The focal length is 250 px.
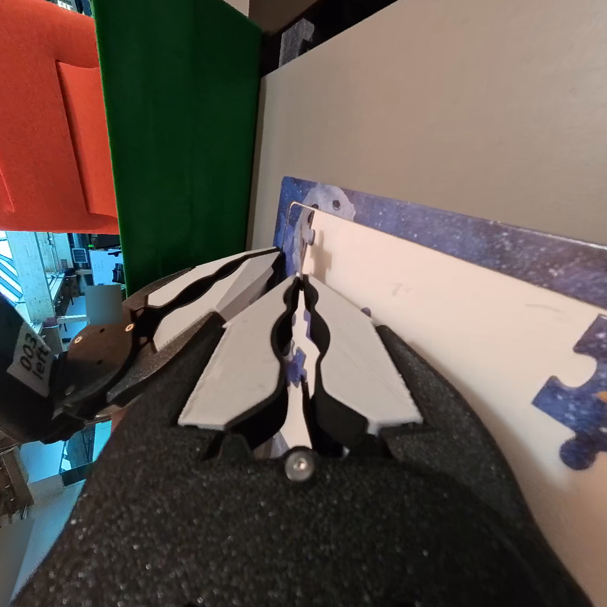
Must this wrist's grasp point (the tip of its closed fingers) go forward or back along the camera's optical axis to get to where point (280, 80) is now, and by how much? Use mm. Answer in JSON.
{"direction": "forward", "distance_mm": 26}

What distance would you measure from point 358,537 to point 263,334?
0.200 feet

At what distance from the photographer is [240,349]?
8.5 centimetres

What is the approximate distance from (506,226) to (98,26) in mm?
226

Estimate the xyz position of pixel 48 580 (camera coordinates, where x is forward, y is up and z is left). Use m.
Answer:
(0.041, -0.044, 0.041)

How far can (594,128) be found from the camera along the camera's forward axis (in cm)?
6.3

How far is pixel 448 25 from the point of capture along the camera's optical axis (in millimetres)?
88

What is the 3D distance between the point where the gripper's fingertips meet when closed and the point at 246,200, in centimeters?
12.9

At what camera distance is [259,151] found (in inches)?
8.42

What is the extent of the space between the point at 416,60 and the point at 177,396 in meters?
0.146

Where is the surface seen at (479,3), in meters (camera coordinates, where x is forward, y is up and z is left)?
(0.080, 0.095, -0.056)

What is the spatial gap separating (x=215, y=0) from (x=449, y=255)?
222 mm

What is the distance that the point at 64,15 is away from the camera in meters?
0.306

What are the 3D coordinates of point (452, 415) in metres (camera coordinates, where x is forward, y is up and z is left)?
(0.065, -0.029, -0.038)

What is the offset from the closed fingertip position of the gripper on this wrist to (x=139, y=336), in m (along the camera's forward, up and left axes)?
(0.017, -0.037, 0.108)

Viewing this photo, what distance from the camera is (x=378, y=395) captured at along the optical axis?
0.070 metres

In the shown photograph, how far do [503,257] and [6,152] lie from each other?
1.778 ft

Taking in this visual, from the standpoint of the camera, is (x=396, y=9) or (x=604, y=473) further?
(x=396, y=9)

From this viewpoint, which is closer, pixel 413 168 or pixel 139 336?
pixel 413 168

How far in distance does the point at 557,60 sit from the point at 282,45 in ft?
0.593

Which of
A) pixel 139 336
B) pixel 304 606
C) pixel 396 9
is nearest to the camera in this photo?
pixel 304 606

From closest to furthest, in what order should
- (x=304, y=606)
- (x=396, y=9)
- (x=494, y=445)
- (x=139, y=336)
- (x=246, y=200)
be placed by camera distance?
(x=304, y=606)
(x=494, y=445)
(x=396, y=9)
(x=139, y=336)
(x=246, y=200)

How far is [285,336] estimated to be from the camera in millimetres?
106

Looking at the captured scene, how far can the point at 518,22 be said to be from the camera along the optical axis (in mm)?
73

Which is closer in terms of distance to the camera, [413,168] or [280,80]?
[413,168]

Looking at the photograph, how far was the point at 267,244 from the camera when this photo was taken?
215mm

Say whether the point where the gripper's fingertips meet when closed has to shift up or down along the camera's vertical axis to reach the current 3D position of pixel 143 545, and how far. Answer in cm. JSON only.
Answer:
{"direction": "down", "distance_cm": 5.5}
